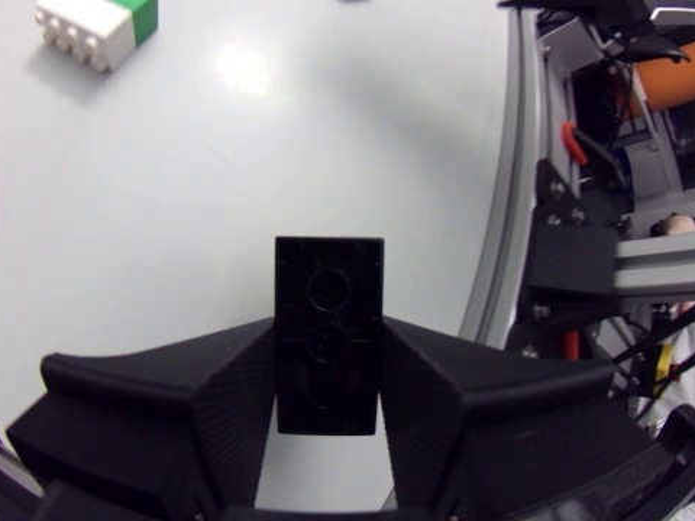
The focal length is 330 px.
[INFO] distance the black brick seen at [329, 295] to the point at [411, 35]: 22 centimeters
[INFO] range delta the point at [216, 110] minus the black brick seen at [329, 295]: 4 centimeters
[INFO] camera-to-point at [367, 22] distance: 19 centimeters
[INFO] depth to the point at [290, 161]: 16 centimeters
